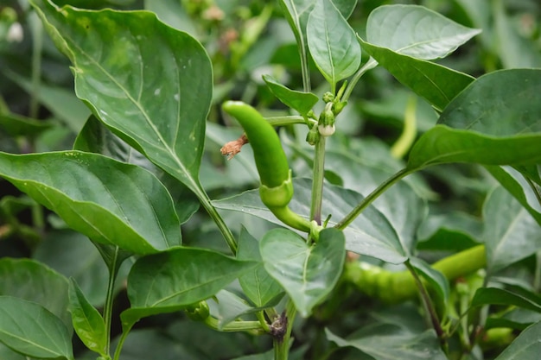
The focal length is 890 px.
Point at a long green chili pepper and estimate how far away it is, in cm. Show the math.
Position in the image: (269, 163)
Edge pixels: (239, 101), (302, 230)
Apparent size = √((302 - 239)² + (230 - 101)²) = 144 px
Actual size ≈ 6.4 cm
Depth = focal length × actual size / apparent size = 890 × 6.4 / 144 = 39.6 cm
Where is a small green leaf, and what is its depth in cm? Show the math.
Position in the image: (178, 281)
Edge pixels: (128, 296), (256, 263)
Apparent size = √((256 - 128)² + (296 - 263)²) = 132 px
Actual size ≈ 6.0 cm
Depth = focal length × actual size / apparent size = 890 × 6.0 / 132 = 40.5 cm
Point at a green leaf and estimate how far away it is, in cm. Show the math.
Position in the image: (335, 205)
Edge pixels: (213, 201), (399, 239)
Apparent size = √((399 - 213)² + (239 - 201)²) = 190 px
Actual size ≈ 10.1 cm
Depth = focal length × actual size / apparent size = 890 × 10.1 / 190 = 47.3 cm
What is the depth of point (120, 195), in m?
0.430
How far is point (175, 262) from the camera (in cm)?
40.7
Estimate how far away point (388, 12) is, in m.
0.476
